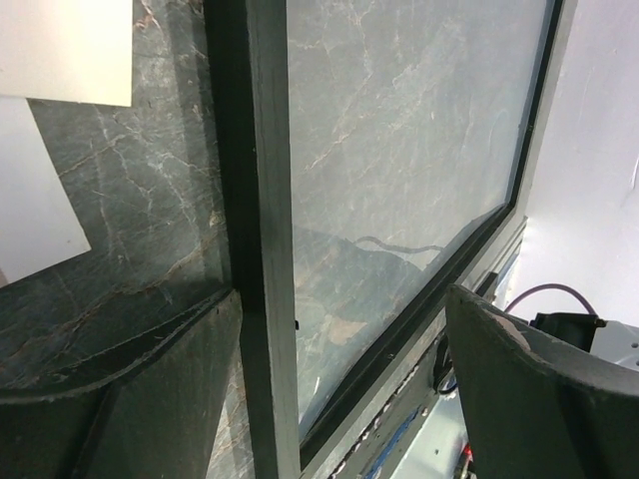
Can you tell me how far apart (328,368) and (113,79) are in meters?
0.182

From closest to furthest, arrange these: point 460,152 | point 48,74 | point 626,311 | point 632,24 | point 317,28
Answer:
point 48,74, point 317,28, point 460,152, point 632,24, point 626,311

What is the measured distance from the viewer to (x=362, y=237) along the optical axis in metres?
0.225

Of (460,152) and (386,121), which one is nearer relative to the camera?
(386,121)

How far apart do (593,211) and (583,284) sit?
0.135 m

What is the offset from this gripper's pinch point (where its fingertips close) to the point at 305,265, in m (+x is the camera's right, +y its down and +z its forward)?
(-0.013, -0.008, 0.037)

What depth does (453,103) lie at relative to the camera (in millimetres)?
276

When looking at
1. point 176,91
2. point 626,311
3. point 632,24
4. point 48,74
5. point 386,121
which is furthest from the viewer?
point 626,311

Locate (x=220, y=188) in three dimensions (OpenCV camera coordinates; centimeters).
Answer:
(-3.0, -1.6, 13.4)

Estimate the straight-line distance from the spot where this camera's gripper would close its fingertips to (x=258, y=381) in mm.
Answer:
53

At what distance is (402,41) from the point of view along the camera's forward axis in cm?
20.1

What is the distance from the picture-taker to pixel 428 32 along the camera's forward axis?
219mm

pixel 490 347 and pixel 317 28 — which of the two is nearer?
pixel 490 347

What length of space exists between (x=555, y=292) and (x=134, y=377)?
80.6 cm

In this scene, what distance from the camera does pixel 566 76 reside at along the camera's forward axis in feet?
2.005

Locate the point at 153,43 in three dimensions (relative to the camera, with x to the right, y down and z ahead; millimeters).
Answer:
(-39, -46, 104)

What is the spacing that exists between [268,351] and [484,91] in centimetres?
26.9

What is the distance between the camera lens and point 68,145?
96 mm

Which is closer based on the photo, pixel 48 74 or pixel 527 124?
pixel 48 74

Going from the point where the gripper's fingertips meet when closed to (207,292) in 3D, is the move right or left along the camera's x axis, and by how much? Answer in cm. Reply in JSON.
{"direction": "left", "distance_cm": 4.3}

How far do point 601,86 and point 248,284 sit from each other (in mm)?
657

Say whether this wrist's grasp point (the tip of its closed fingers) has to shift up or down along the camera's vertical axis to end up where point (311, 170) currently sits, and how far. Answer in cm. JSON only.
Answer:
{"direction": "up", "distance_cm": 4.6}

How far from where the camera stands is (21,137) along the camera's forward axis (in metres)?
0.086

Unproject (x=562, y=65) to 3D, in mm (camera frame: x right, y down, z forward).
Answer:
(357, -255, 609)

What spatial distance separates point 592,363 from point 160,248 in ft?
0.354

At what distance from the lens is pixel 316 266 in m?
0.194

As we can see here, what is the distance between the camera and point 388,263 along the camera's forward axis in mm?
263
